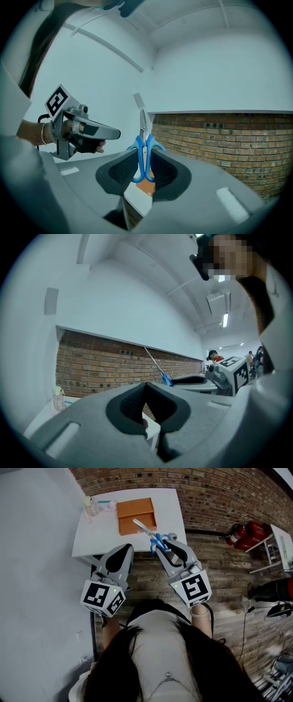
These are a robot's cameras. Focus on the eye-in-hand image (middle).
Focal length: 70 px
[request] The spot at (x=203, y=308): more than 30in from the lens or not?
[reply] Yes
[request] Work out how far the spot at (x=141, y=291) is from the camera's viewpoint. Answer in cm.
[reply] Around 101.5cm
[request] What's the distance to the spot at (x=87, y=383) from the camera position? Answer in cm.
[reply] Around 55.2cm
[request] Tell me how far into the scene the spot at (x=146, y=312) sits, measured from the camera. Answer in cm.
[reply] Around 100.6cm
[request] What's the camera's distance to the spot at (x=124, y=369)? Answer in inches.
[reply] Around 32.6in
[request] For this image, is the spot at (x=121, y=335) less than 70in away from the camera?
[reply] Yes
